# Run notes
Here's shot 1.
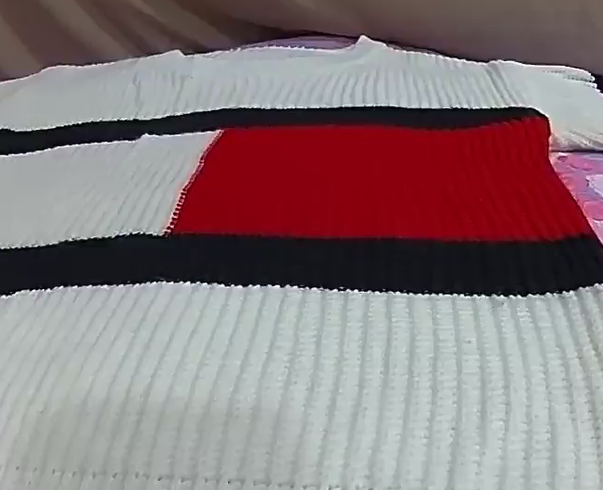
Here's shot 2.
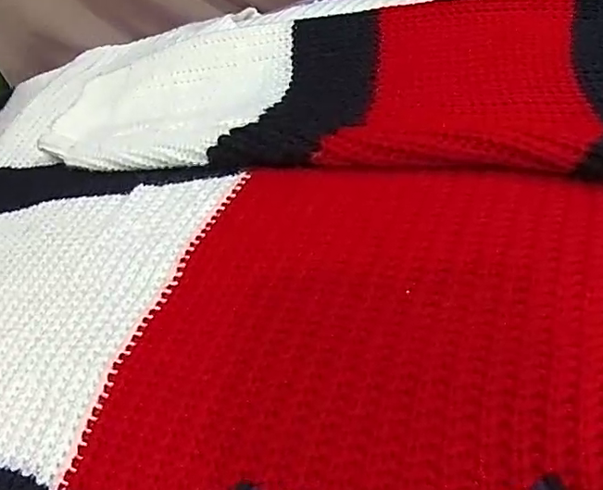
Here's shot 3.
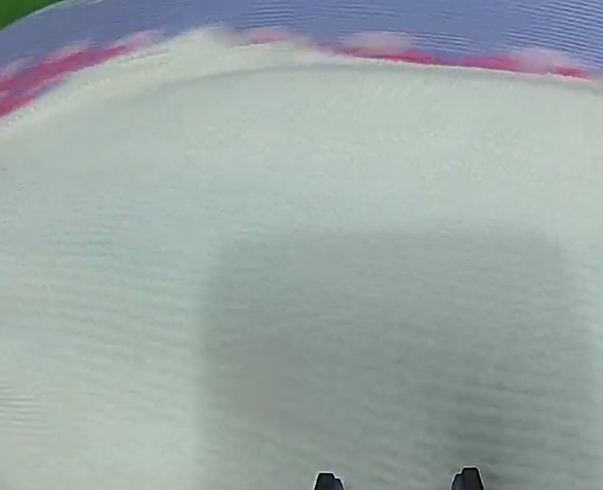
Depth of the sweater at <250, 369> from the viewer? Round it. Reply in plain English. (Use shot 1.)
About 7 inches.
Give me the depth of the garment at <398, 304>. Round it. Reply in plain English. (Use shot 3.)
Maybe 6 inches.
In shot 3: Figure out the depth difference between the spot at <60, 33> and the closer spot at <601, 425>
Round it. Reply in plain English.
Just about 16 inches.
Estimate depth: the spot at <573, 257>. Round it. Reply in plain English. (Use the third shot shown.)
6 inches, roughly.
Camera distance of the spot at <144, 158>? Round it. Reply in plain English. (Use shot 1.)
It's roughly 14 inches from the lens.
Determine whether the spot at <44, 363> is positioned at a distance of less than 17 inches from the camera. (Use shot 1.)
Yes.
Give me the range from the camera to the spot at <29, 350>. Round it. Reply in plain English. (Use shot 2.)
The depth is 9 inches.
